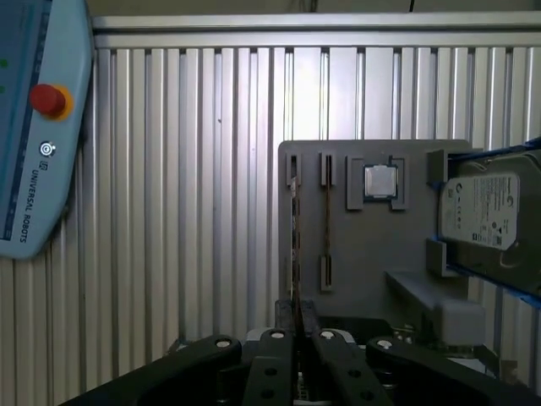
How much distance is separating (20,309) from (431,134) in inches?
20.17

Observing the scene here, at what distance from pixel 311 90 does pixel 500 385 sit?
0.331 m

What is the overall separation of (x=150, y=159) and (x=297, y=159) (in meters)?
0.169

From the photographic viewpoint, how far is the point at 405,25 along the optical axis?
356 mm

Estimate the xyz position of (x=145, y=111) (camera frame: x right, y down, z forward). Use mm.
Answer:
(-141, -108, 375)

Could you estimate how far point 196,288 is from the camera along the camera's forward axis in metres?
0.378

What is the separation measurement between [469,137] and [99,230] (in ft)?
1.401

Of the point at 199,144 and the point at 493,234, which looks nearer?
the point at 493,234

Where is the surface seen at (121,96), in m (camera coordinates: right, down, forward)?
(-0.169, -0.125, 0.375)

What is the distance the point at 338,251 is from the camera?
1.188 feet

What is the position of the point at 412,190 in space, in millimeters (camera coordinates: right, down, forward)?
(152, -17, 356)

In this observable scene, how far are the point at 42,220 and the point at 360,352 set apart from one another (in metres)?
0.370

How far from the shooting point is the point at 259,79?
0.367 metres

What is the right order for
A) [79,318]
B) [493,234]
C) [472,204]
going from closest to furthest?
1. [493,234]
2. [472,204]
3. [79,318]

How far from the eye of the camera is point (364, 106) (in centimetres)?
36.3

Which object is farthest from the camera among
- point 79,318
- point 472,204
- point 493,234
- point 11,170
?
point 79,318

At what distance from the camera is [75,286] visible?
385 millimetres

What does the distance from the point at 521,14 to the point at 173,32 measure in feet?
1.225

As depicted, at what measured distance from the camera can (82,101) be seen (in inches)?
13.79

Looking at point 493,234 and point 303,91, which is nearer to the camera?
point 493,234

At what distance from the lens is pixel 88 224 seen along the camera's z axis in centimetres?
38.1

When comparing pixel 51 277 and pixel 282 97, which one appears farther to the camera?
pixel 51 277

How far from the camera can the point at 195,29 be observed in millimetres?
369
